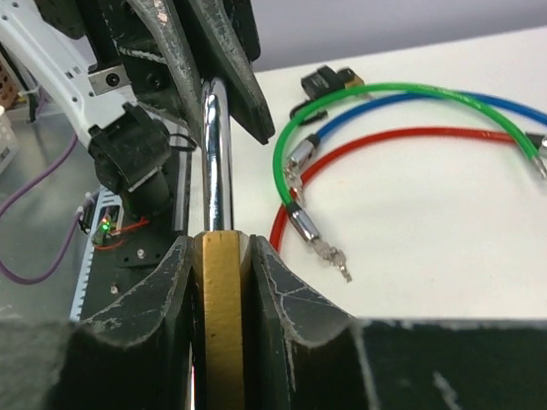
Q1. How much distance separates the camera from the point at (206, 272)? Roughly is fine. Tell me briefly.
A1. Close to 99 mm.

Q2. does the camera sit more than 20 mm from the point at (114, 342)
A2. yes

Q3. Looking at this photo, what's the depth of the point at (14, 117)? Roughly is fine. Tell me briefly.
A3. Somewhere near 737 mm.

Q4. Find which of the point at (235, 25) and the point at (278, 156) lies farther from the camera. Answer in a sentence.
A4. The point at (278, 156) is deeper.

